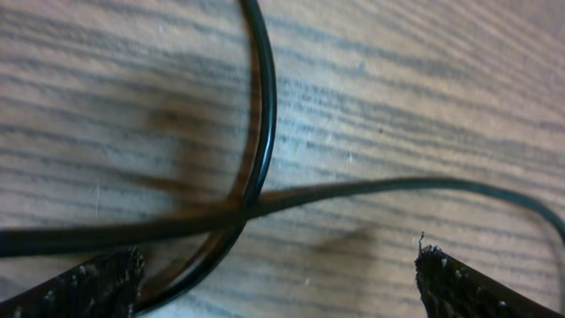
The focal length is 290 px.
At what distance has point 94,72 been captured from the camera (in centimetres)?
9.4

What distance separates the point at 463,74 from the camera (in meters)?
0.13

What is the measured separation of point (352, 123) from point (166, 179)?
74 millimetres

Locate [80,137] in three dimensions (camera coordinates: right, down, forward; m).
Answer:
(-0.067, -0.007, 0.094)

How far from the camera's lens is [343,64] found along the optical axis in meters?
0.11

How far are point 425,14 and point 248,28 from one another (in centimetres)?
7.7

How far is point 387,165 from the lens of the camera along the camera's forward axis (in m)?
0.12

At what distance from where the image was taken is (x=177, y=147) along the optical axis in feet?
0.33

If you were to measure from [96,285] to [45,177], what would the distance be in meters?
0.04

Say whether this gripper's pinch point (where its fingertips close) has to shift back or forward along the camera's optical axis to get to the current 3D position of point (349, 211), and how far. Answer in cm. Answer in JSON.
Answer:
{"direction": "forward", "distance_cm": 2.2}

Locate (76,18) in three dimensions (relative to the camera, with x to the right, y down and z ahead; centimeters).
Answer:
(-6.7, -4.6, 9.2)

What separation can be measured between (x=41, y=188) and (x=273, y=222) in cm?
7.8

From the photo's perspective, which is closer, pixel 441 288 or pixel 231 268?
pixel 441 288

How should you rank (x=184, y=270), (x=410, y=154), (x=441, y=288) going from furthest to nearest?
(x=410, y=154) → (x=184, y=270) → (x=441, y=288)

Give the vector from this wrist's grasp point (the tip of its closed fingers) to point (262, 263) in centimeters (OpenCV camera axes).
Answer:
(-0.7, 0.6, 1.4)

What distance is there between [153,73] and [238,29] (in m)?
0.03

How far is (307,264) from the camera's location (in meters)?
0.11

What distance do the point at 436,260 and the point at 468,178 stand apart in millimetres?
63

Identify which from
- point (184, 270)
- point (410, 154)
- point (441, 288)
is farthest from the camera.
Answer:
point (410, 154)

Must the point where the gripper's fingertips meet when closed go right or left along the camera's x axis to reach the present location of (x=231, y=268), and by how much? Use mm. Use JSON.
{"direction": "left", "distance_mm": 18}

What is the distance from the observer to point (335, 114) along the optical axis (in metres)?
0.11

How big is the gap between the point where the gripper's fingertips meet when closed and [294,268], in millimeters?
20

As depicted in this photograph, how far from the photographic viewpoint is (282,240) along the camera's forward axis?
111 mm

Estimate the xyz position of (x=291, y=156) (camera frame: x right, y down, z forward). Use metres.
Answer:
(0.003, -0.001, 0.111)

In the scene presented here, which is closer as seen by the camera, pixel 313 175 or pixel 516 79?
pixel 313 175

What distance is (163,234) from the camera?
0.328ft

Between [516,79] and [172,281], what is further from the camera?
[516,79]
